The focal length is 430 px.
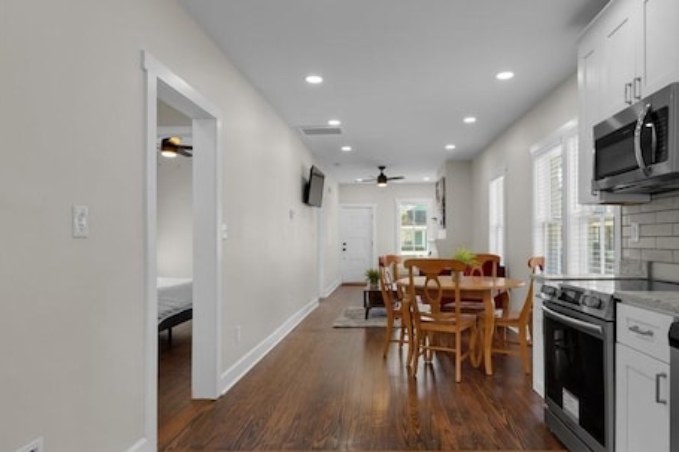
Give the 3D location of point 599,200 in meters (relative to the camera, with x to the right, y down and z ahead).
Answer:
(1.59, -0.15, 2.48)

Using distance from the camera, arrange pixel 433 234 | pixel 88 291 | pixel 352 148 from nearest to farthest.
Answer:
pixel 88 291 < pixel 352 148 < pixel 433 234

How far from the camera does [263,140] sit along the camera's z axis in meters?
4.47

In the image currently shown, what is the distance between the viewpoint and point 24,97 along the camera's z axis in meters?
1.63

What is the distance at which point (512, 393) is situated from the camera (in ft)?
10.0

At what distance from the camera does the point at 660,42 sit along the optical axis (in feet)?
6.05

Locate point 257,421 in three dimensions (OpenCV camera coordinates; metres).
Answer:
(-0.51, 1.24, 2.77)

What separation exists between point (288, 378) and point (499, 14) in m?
3.12

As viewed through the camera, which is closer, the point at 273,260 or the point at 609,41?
the point at 609,41

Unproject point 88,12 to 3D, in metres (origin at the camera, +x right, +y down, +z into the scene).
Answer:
(-1.05, -0.90, 1.96)

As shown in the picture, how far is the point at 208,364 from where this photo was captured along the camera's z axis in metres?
3.20

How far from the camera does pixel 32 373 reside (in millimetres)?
1637

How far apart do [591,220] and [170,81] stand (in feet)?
10.8

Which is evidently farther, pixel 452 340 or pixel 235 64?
pixel 452 340

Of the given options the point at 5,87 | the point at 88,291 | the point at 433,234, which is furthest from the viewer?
the point at 433,234

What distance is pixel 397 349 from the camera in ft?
14.6

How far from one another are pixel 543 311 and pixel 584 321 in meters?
0.51

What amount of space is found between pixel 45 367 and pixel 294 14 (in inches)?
90.3

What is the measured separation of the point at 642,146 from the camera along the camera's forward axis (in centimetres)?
189

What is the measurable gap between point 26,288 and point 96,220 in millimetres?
446

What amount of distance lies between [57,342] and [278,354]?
9.20ft

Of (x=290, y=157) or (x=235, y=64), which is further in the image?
(x=290, y=157)

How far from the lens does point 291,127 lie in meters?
5.56
